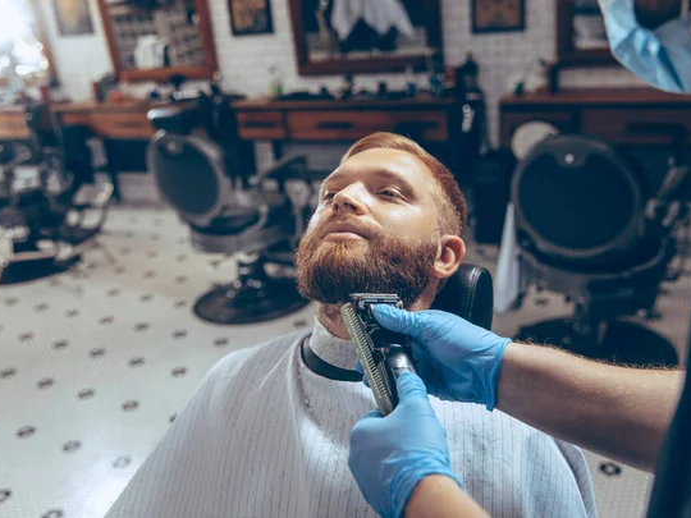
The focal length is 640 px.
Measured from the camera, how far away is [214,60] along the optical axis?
4.84 meters

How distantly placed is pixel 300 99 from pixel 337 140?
15.7 inches

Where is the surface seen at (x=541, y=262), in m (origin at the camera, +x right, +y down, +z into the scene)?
(0.74, 0.01, 2.40)

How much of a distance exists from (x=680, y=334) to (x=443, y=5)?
7.77 feet

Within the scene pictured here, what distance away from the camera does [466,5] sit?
3871mm

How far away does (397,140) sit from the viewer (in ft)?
4.70

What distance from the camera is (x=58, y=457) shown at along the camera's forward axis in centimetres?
237

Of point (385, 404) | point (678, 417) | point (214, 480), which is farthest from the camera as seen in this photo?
point (214, 480)

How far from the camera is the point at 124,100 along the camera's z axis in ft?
16.8

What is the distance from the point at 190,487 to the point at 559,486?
0.71m

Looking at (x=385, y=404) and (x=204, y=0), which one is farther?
(x=204, y=0)

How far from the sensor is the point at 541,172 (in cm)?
223

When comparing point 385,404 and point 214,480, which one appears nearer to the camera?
point 385,404

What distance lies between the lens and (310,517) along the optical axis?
1095mm

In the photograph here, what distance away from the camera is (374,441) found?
0.81 metres

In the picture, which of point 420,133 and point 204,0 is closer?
point 420,133

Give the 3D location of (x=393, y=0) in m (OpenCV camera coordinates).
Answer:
(0.30, -1.62, 4.01)

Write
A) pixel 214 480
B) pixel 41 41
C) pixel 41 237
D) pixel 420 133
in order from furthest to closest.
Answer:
pixel 41 41 → pixel 41 237 → pixel 420 133 → pixel 214 480

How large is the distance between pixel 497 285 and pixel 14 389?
7.25 ft

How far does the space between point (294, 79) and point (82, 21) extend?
2.10 meters

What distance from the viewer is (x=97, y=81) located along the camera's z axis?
17.5ft

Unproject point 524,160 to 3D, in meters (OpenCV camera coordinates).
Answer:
(0.63, -0.35, 2.25)

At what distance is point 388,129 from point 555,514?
3.01 m
